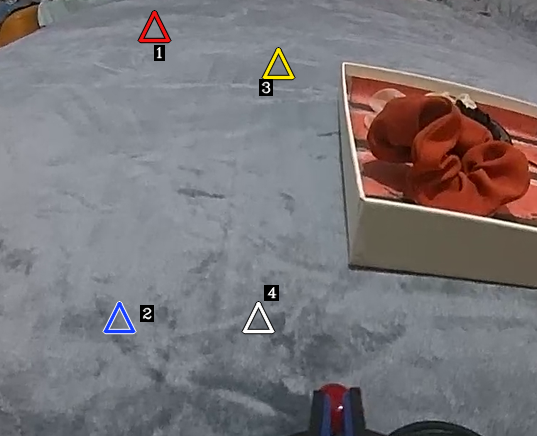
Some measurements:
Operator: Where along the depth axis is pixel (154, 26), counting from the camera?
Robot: Looks like 631 mm.
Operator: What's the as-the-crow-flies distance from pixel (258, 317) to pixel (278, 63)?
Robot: The distance is about 371 mm.
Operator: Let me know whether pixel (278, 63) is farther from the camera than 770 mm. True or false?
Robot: False
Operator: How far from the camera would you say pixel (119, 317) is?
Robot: I'd say 163 mm.
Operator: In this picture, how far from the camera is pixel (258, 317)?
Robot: Pixel (258, 317) sits about 166 mm away.
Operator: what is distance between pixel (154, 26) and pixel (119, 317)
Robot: The distance is about 592 mm.
